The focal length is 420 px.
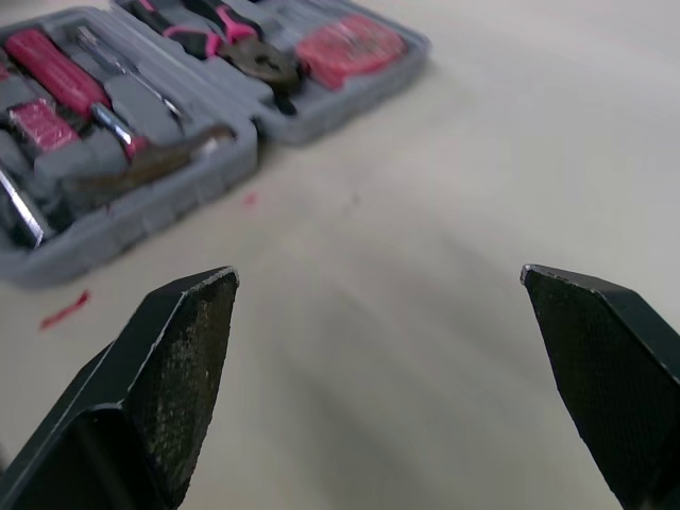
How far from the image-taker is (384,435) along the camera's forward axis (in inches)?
4.89

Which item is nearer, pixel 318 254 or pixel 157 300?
pixel 157 300

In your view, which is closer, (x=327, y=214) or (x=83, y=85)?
(x=327, y=214)

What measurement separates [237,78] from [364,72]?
6.9cm

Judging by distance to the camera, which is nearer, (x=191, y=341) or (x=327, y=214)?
(x=191, y=341)

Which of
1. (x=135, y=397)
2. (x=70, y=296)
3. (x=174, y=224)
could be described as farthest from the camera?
(x=174, y=224)

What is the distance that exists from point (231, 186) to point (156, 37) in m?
0.13

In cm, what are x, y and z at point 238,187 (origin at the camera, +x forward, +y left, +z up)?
(19.4, 4.7, 3.1)

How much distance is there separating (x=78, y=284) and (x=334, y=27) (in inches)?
7.94

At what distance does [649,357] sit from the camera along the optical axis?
0.06 m

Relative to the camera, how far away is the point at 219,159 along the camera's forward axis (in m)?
0.18

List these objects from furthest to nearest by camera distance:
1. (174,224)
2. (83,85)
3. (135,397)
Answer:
(83,85)
(174,224)
(135,397)

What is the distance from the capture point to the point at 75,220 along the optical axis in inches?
6.67

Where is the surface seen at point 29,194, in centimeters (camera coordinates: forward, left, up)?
(17.9, 13.4, 2.5)

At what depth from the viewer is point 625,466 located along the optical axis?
66 mm

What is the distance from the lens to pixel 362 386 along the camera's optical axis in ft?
0.44

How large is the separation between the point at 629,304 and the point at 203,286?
76 millimetres

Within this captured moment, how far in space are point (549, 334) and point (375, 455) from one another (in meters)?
0.06

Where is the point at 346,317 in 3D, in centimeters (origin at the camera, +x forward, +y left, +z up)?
(15.1, -0.3, -2.3)

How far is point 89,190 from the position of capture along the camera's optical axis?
17.3 centimetres

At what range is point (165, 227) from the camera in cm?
17.9

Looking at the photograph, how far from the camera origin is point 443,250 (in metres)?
0.17

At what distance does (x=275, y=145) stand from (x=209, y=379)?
0.501 ft
